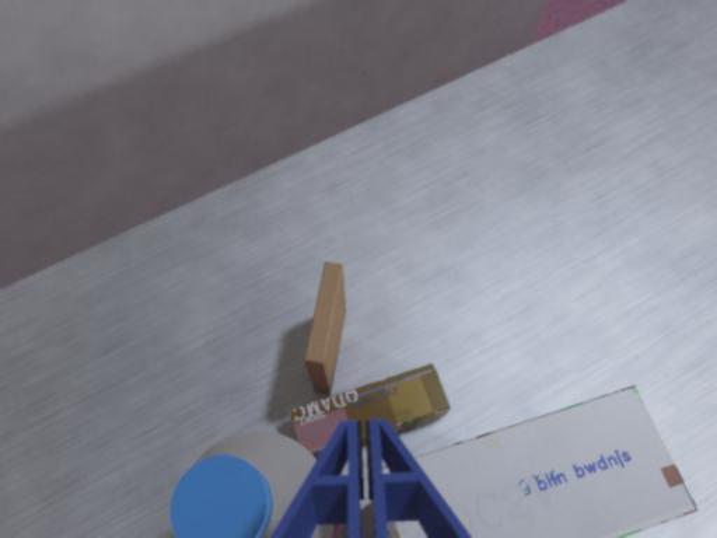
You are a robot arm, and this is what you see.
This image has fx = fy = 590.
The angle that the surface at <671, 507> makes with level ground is 0 degrees.
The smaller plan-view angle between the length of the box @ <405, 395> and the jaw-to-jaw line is 16 degrees.
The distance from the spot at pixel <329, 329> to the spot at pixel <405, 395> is 3 inches.
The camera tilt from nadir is 24 degrees.
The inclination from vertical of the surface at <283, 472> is 25 degrees.
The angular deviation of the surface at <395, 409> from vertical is 90 degrees.
